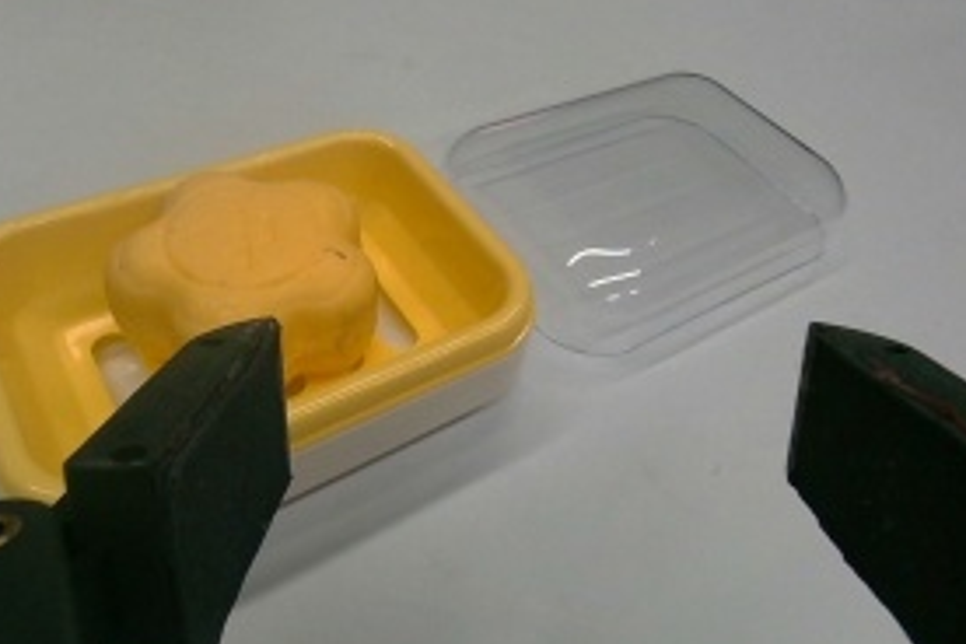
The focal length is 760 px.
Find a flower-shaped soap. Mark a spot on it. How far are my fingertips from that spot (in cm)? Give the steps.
Where the fingertips would meet: pixel (530, 376), depth ≈ 11.4 cm
Flower-shaped soap: pixel (246, 253), depth ≈ 17.9 cm
Ahead = object depth - fingertip depth = 17.9 - 11.4 = 6.5 cm
Right of the fingertips ≈ -6.1 cm
Down from the fingertips ≈ -2.5 cm
Distance = √(ahead² + right² + down²) = √(6.5² + (-6.1)² + (-2.5)²) = 9.3 cm
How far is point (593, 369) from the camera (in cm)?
22.8
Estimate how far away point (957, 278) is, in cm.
27.6
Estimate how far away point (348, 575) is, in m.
0.178
